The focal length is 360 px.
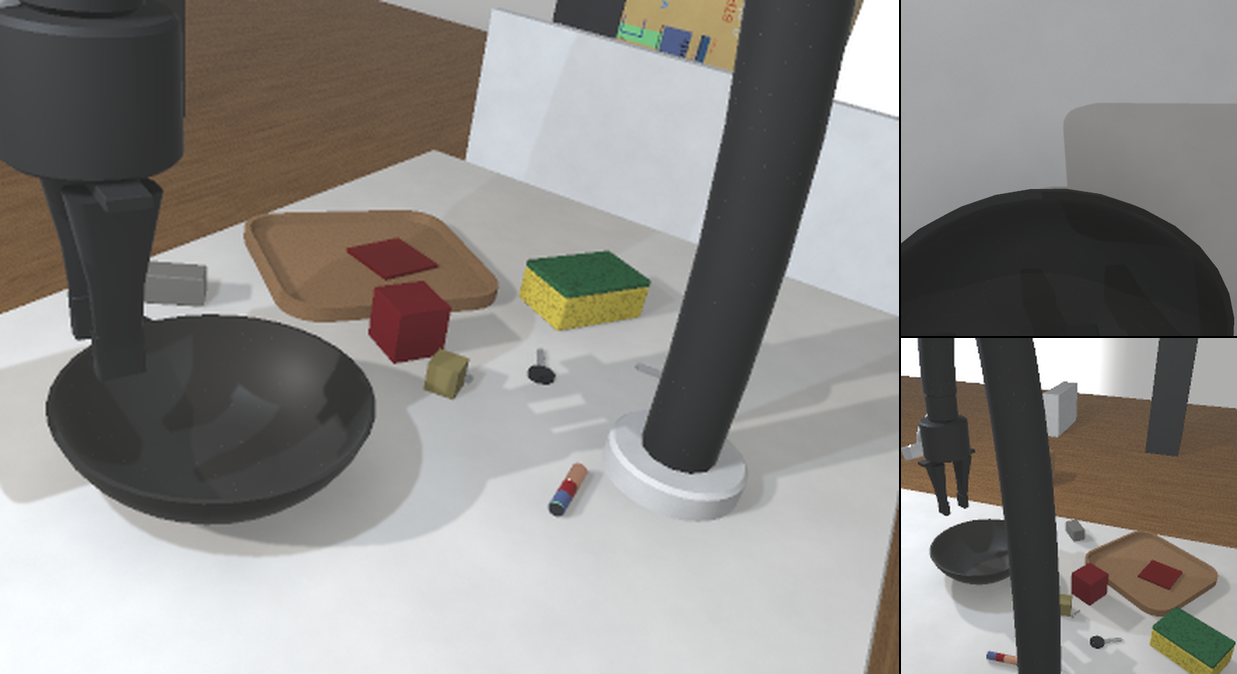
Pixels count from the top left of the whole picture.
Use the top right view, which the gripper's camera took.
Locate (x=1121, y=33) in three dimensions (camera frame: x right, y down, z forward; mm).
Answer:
(23, -60, 160)

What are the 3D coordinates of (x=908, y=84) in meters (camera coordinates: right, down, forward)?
(-0.074, -0.038, 0.161)

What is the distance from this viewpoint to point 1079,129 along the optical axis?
176mm

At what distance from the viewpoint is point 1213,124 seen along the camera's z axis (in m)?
0.180

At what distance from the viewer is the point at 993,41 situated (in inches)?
6.19

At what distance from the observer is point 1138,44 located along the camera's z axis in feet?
0.534

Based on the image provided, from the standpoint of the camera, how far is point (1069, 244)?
0.196m

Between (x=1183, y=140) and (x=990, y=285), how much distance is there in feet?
0.434

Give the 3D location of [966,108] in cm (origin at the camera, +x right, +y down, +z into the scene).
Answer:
(-4.9, -2.8, 16.7)

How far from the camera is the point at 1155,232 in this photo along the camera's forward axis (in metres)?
0.165

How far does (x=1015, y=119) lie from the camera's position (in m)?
0.171

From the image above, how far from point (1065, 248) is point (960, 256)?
56 mm

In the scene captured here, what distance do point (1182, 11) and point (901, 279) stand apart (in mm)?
175

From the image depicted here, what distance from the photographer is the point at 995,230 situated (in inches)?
7.23

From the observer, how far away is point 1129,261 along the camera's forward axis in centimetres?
19.8
